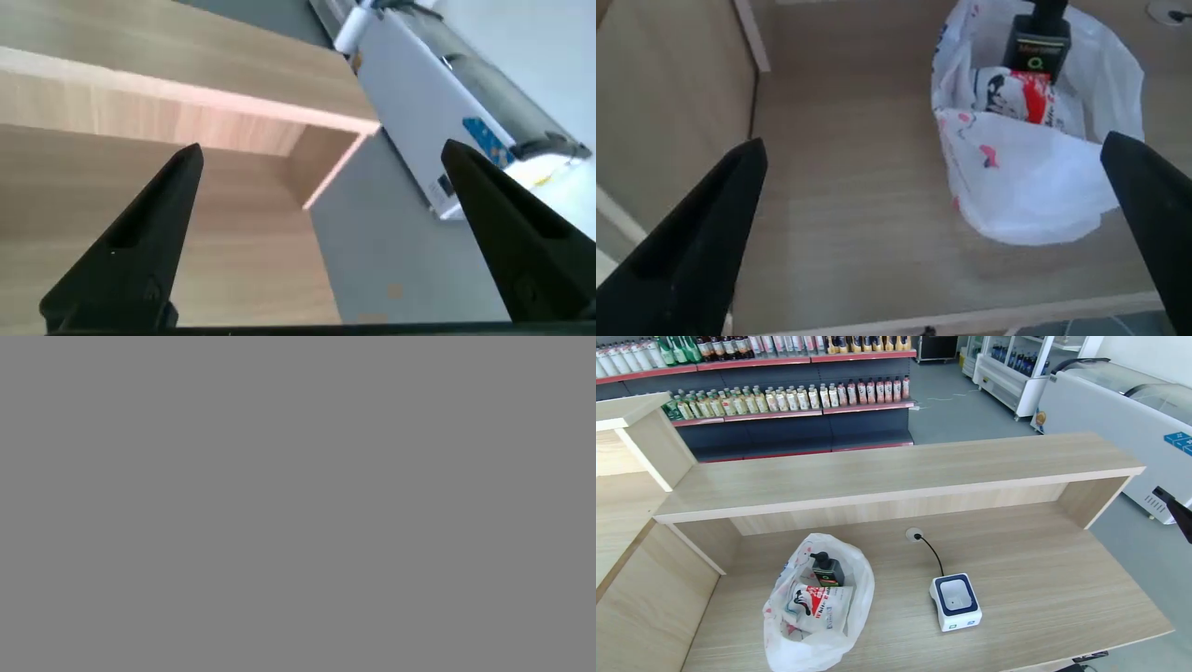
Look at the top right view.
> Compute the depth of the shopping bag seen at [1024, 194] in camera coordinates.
33.6 centimetres
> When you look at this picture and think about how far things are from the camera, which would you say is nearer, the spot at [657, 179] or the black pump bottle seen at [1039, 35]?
The spot at [657, 179]
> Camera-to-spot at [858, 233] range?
42.2 centimetres
